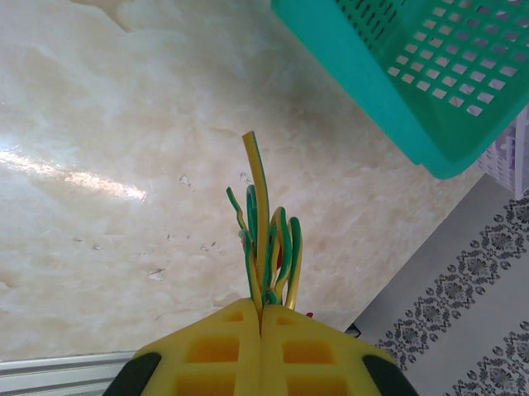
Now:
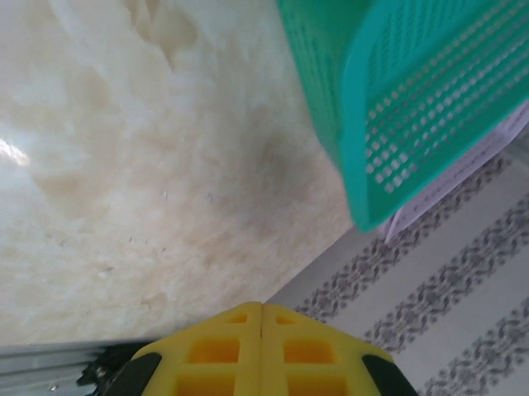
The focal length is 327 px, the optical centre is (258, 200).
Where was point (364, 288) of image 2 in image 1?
[505, 266]
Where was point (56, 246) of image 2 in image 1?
[90, 250]
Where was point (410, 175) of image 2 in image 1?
[505, 83]
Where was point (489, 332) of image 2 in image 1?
out of view
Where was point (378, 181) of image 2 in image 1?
[456, 104]
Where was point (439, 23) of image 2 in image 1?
out of view
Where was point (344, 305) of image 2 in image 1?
[481, 291]
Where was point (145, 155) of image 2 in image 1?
[141, 138]
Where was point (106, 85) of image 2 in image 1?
[58, 66]
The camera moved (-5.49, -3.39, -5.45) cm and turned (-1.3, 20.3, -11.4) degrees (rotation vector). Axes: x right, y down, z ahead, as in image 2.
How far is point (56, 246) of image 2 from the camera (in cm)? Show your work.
Same point in image 1: (90, 250)
Lens distortion: small
With the camera's turn undone = (90, 250) rotated by (1.3, -20.3, 11.4) degrees = (-106, 198)
Parallax in x = -106 - 56 = -162 px
Pixels from centre = -106 - 258 = -364 px
Depth = (focal length * move right - pixels from centre * move ahead) / parallax = (327 * (-5.49) - (-364) * (-5.45)) / (-162) = (-1795.23 - 1983.8) / (-162) = -3779.03 / (-162) = 23.3 cm
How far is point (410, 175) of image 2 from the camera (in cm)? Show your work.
Same point in image 1: (505, 83)
Lens distortion: small
With the camera's turn undone = (505, 83) rotated by (1.3, -20.3, 11.4) degrees = (373, 128)
Parallax in y = 128 - 175 = -47 px
Pixels from centre = 128 - 200 = -72 px
Depth = (focal length * move down - pixels from centre * move ahead) / parallax = (327 * (-3.39) - (-72) * (-5.45)) / (-47) = (-1108.53 - 392.4) / (-47) = -1500.93 / (-47) = 31.9 cm
